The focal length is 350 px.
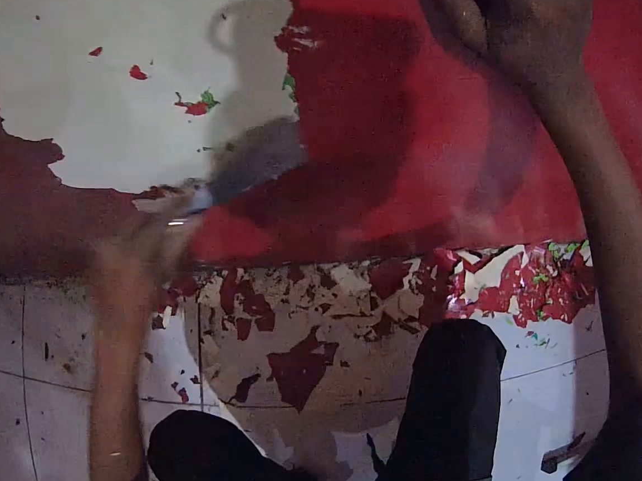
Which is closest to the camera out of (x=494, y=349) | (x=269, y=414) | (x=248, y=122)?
(x=248, y=122)

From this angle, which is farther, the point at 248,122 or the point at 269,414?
the point at 269,414

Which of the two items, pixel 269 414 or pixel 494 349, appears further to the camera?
pixel 269 414

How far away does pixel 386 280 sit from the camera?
0.74 meters

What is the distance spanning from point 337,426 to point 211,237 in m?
0.50

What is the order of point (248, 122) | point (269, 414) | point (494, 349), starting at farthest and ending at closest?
point (269, 414)
point (494, 349)
point (248, 122)

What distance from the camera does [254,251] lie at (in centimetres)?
75.0

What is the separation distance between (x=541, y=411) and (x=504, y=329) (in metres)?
0.25

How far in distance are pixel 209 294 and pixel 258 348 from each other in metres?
0.16

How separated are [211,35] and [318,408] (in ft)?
2.31

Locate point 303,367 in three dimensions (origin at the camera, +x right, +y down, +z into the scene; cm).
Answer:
(-3.3, 27.2, 70.1)

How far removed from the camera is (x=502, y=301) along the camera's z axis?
73.5 cm

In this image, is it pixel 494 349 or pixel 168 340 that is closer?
pixel 494 349

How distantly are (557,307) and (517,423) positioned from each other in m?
0.31

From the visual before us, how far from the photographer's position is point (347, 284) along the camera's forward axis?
74.0 cm

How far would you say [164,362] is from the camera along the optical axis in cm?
69.4

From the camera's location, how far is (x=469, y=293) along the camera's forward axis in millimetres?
714

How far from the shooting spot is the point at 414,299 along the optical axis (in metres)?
0.73

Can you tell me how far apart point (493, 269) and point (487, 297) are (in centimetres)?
6.8

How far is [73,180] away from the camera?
0.29 m

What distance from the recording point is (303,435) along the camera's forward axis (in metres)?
0.66

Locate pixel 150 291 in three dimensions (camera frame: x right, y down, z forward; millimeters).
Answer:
(-142, 44, 261)

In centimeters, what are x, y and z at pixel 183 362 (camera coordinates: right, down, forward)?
(-30.4, 27.7, 69.6)
